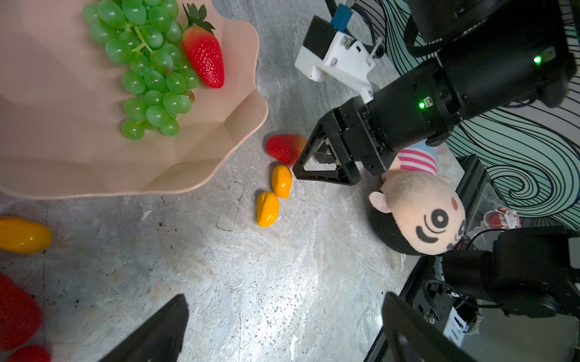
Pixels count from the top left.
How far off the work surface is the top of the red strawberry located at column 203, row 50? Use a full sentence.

Measured up from the work surface, the highest point of the red strawberry located at column 203, row 50 is at 61 millimeters.

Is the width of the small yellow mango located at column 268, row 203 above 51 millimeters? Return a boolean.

false

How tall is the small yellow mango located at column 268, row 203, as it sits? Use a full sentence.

In this pose, the height of the small yellow mango located at column 268, row 203 is 21 millimeters.

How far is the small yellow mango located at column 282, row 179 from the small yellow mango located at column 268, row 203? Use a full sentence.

A string stretched from the small yellow mango located at column 282, row 179 to the small yellow mango located at column 268, row 203 would measure 34 millimeters.

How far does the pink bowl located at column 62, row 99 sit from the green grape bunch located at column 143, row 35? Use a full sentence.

The Euclidean distance from the green grape bunch located at column 143, row 35 to the pink bowl located at column 62, row 99 measures 92 millimeters.

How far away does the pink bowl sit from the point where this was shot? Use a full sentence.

Looking through the camera, the pink bowl is about 187 millimeters away.

